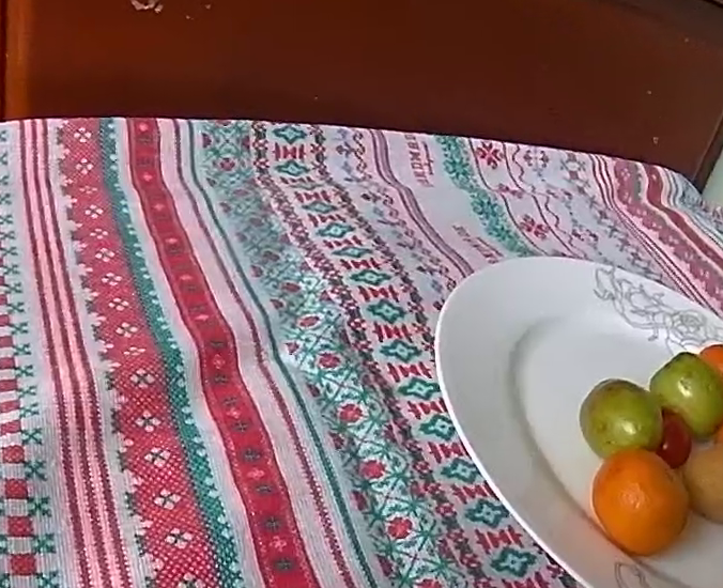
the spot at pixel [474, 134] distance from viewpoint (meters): 0.450
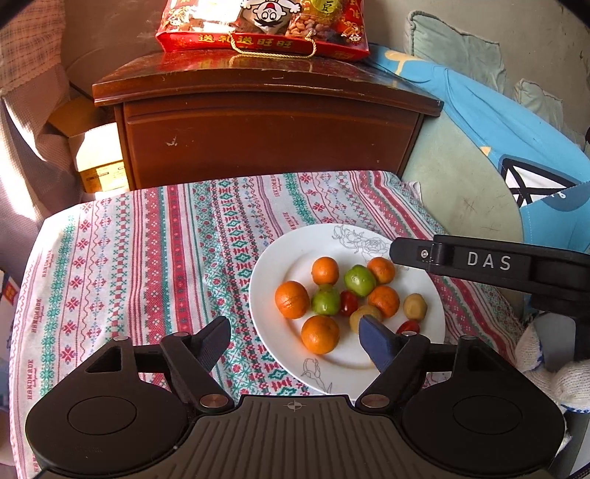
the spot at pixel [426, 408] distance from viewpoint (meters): 0.054
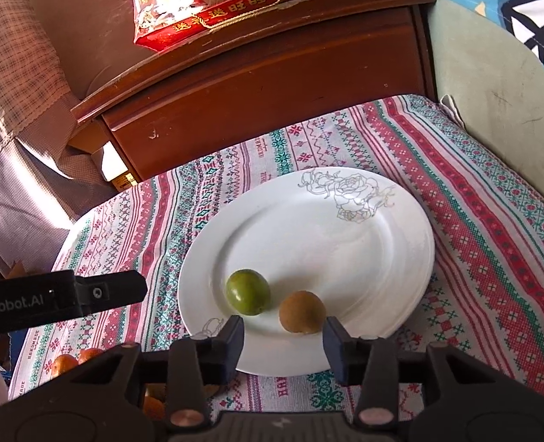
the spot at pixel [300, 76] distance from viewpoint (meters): 0.372
